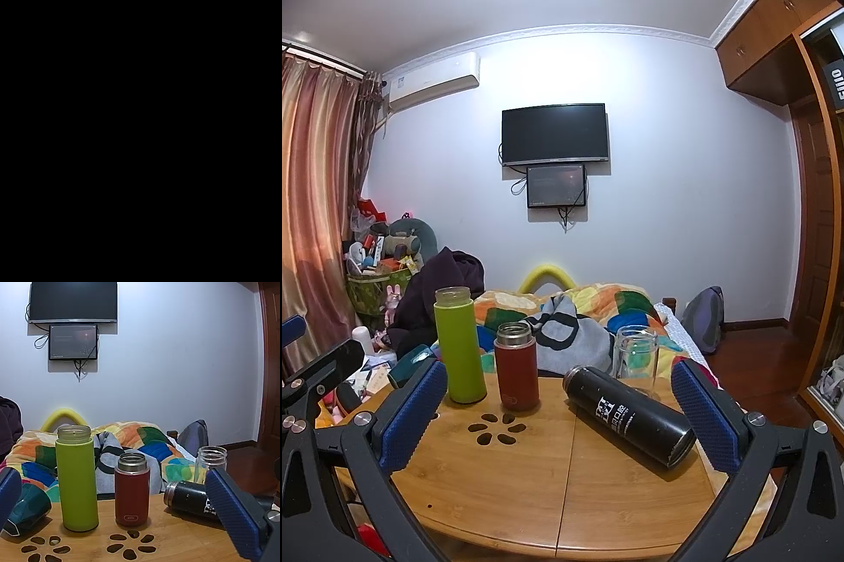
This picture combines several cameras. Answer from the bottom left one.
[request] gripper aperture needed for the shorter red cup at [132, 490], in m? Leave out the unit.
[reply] 0.057
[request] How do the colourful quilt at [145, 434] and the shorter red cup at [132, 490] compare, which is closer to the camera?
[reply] shorter red cup
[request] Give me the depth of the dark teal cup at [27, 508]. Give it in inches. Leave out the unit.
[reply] 12.5
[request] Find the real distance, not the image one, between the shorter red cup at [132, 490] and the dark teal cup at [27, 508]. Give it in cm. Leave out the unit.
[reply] 17.6
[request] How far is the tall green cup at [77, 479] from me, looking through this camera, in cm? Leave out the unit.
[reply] 32.7
